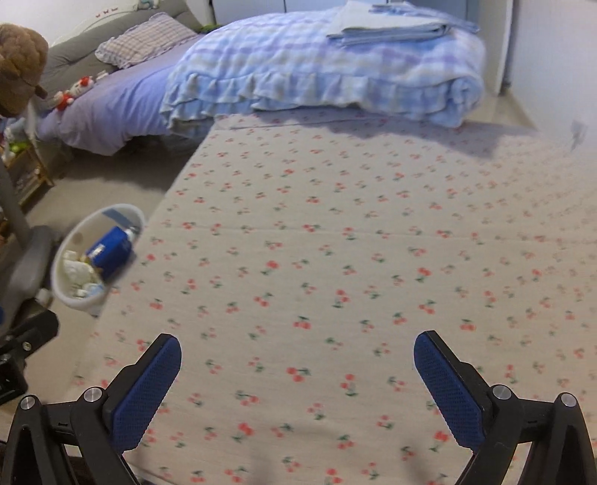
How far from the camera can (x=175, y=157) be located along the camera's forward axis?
1.037 m

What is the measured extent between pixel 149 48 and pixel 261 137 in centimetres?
151.7

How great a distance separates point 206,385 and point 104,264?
18.9 centimetres

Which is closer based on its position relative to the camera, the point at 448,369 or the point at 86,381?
the point at 448,369

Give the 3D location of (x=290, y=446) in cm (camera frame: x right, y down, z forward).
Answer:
(-0.8, 14.6, 17.2)

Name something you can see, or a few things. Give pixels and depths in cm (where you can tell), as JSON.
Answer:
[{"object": "blue carton", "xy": [108, 252], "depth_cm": 26.6}, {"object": "bin", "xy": [71, 294]}]

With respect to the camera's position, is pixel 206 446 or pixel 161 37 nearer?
pixel 206 446

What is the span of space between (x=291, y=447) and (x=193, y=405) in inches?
3.46

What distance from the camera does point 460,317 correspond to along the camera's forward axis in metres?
0.226

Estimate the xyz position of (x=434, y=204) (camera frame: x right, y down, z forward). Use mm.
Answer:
(169, -60, 320)

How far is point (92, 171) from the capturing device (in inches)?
44.25

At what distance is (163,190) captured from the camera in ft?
2.983

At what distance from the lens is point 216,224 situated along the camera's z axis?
325 mm

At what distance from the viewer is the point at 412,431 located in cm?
17.0

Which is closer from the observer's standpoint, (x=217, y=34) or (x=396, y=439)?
(x=396, y=439)

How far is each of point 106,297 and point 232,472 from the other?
0.255 metres

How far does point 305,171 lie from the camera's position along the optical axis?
376mm

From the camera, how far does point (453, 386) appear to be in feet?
0.205
